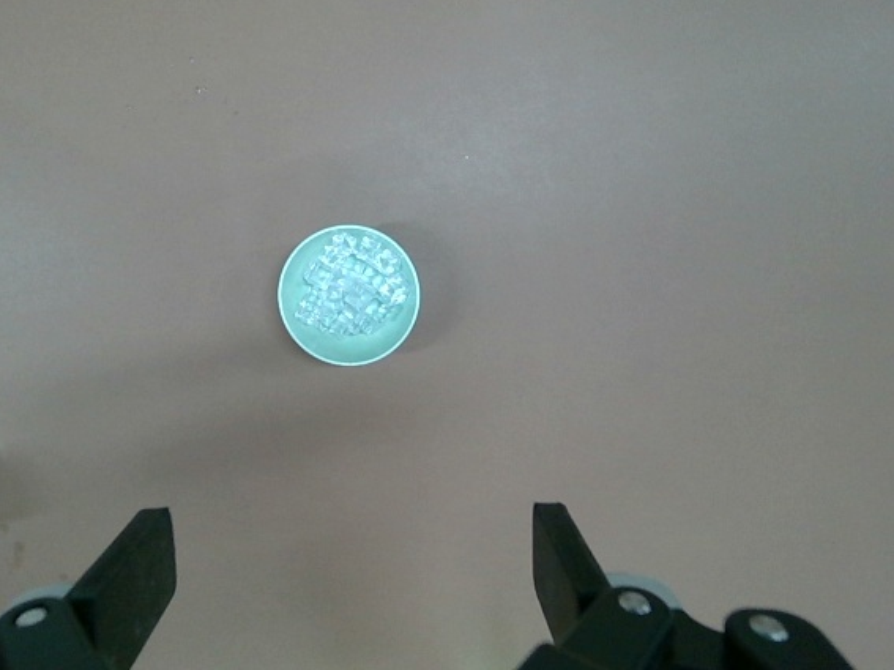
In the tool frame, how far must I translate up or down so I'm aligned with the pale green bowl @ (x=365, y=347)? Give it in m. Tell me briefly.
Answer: It's 0.043 m down.
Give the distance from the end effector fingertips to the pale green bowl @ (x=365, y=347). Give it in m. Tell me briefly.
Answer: I'd put it at 0.434 m.
